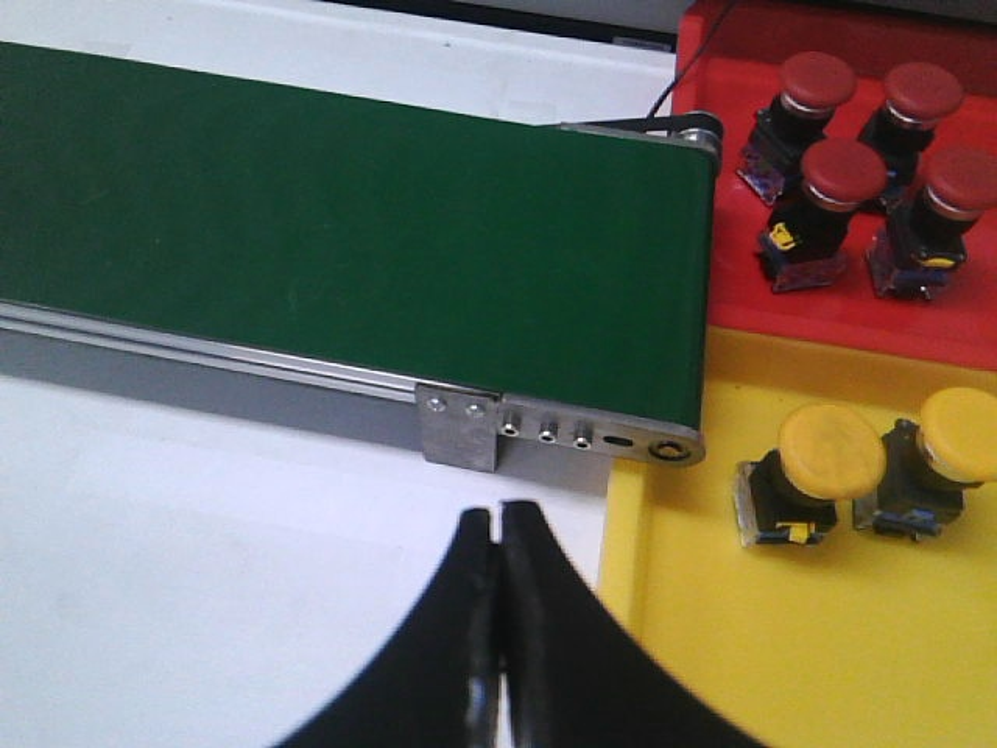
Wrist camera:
In this photo, the way the metal bracket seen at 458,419 must go, left or right, to reach the red tray seen at 732,81 is right.
Toward the metal bracket, the yellow tray seen at 852,639 must move in the image in this vertical direction: up.
The metal bracket, as compared with the yellow button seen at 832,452, is found further to the left in the image.
The yellow tray seen at 852,639, as compared with the metal bracket, is found further to the right in the image.
the yellow tray seen at 852,639 is the destination; in depth from the camera, the red tray seen at 732,81 goes closer
Along the image's vertical axis, the red tray seen at 732,81 is displaced from the yellow tray seen at 852,639 in this direction: up.
